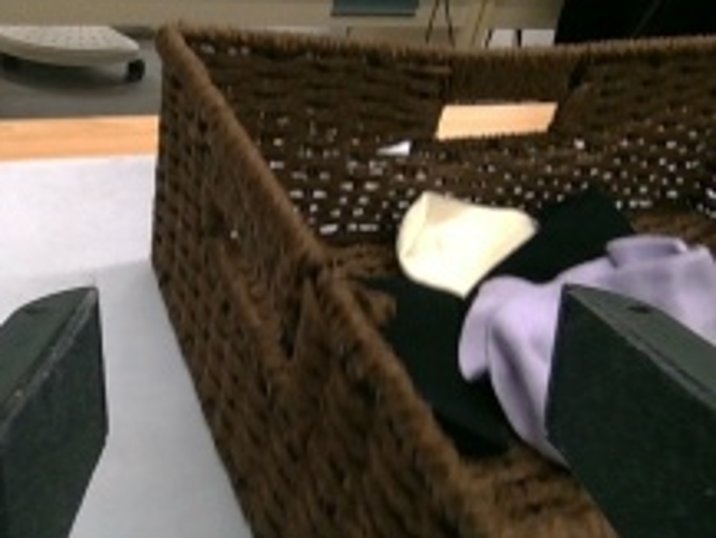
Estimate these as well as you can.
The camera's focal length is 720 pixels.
**Question:** What's farther from the viewpoint: the spot at pixel (x=305, y=331) or the spot at pixel (x=70, y=1)?
1) the spot at pixel (x=70, y=1) 2) the spot at pixel (x=305, y=331)
**Answer:** 1

**Question:** How do the spot at pixel (x=671, y=61) and the spot at pixel (x=216, y=381) compare, which is closer to the camera?
1) the spot at pixel (x=671, y=61) 2) the spot at pixel (x=216, y=381)
**Answer:** 2

**Question:** Checking: how far is the spot at pixel (x=216, y=430) from my camera right now?
1) 60.1 centimetres 2) 27.6 centimetres
**Answer:** 2

**Question:** At what distance from the camera does the spot at pixel (x=18, y=295) appear?
1) 32.3 centimetres 2) 48.7 centimetres
**Answer:** 1

**Question:** The spot at pixel (x=80, y=100) is how far from the camera?
1) 849.4 centimetres 2) 394.5 centimetres 3) 183.2 centimetres
**Answer:** 3

**Question:** how far is it the spot at pixel (x=671, y=61) to the spot at pixel (x=216, y=381)
1) 15.5 centimetres 2) 32.8 centimetres
**Answer:** 2

**Question:** Compute the norm of the vector from the spot at pixel (x=18, y=295) to the spot at pixel (x=80, y=100).
1) 167.9 centimetres 2) 1739.5 centimetres 3) 797.9 centimetres 4) 366.0 centimetres
**Answer:** 1

**Question:** Distance, the spot at pixel (x=305, y=331) to the spot at pixel (x=70, y=1)?
1) 142.1 centimetres 2) 85.2 centimetres
**Answer:** 1

